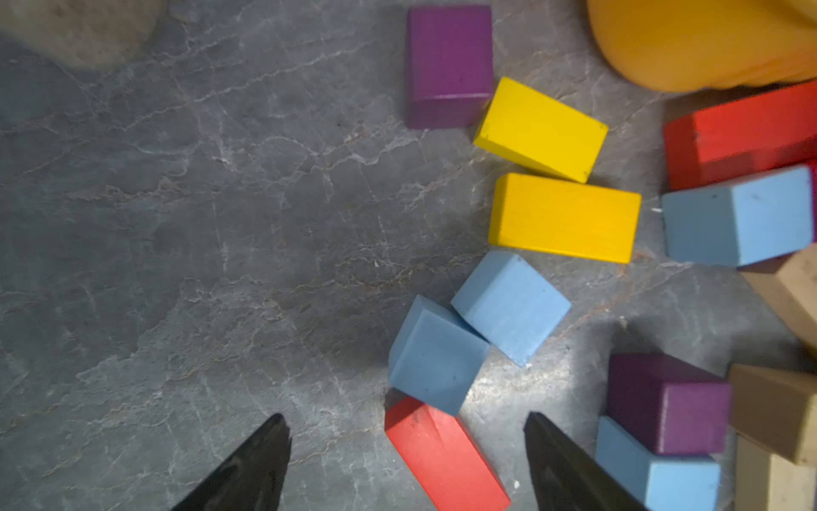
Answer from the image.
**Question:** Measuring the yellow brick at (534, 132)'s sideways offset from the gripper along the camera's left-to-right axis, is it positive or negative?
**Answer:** positive

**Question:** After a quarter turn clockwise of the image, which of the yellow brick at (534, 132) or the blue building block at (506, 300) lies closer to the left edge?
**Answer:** the blue building block

